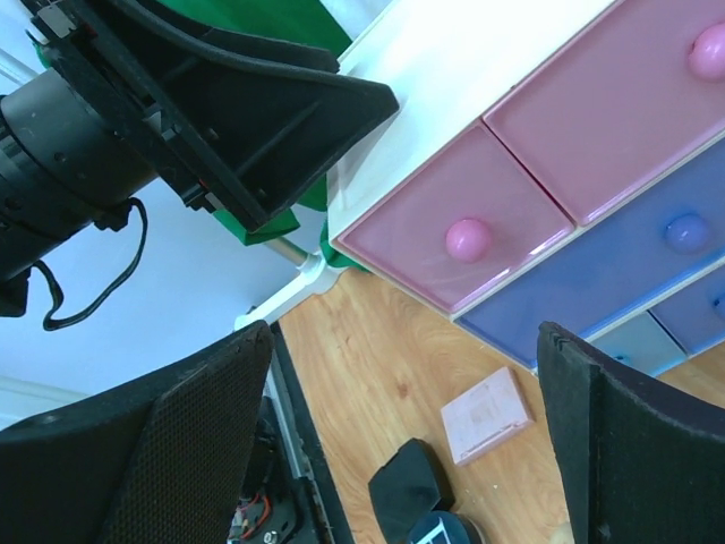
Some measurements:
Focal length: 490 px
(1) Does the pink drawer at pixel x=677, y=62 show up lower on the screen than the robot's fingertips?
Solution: No.
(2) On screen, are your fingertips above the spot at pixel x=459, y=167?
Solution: No.
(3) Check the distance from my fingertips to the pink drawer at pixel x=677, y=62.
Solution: It measures 13.4 centimetres.
